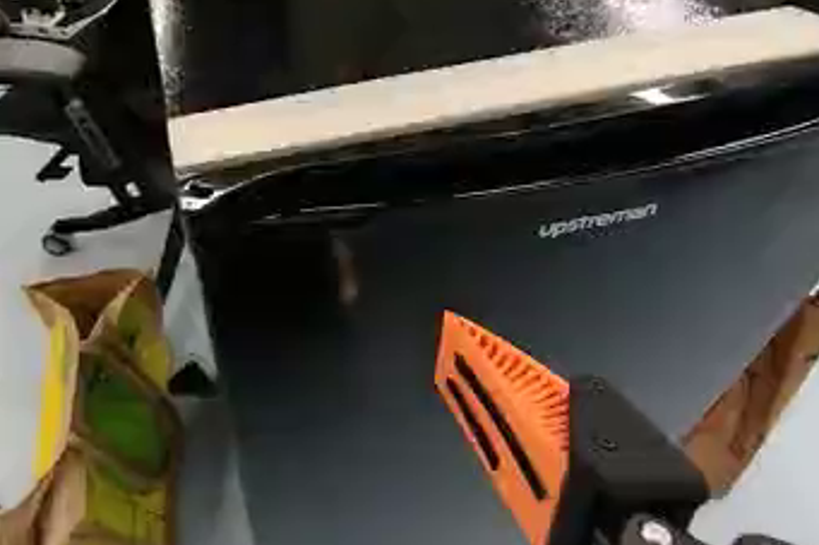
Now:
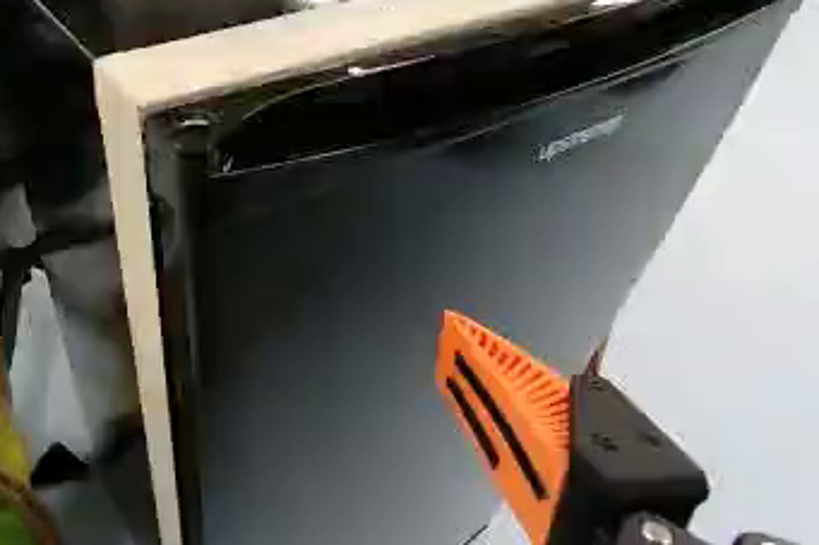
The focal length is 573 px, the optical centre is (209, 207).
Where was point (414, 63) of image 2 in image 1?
[395, 154]
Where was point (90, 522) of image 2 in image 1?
[208, 428]
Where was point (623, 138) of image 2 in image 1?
[669, 220]
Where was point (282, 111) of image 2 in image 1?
[272, 183]
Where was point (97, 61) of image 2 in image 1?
[171, 119]
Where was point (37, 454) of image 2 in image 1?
[176, 367]
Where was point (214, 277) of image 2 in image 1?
[220, 284]
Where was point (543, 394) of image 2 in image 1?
on the gripper
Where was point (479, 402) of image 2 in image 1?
on the gripper
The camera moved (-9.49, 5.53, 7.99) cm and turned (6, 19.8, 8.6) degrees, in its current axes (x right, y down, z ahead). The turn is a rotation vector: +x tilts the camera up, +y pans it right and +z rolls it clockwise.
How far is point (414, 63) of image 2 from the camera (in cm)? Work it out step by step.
Match in image 1: (395, 154)
Lens distortion: small
With the camera's turn undone = (395, 154) rotated by (-6, -19.8, -8.6) degrees = (186, 204)
Shift in x = 186 - 414 = -228 px
Pixels from centre = 186 - 209 = -23 px
Depth = (focal length × move right - pixels from centre × move ahead) / shift = (573 × (-9.49) - (-23) × 7.99) / (-228) = (-5437.77 - (-183.77)) / (-228) = -5254 / (-228) = 23.0 cm
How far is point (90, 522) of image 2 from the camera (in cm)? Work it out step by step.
Match in image 1: (208, 428)
Lens distortion: small
With the camera's turn undone = (208, 428) rotated by (-6, -19.8, -8.6) degrees = (40, 528)
Shift in x = 40 - 90 = -50 px
Pixels from centre = 40 - 209 = -169 px
Depth = (focal length × move right - pixels from centre × move ahead) / shift = (573 × (-9.49) - (-169) × 7.99) / (-50) = (-5437.77 - (-1350.31)) / (-50) = -4087.46 / (-50) = 81.7 cm
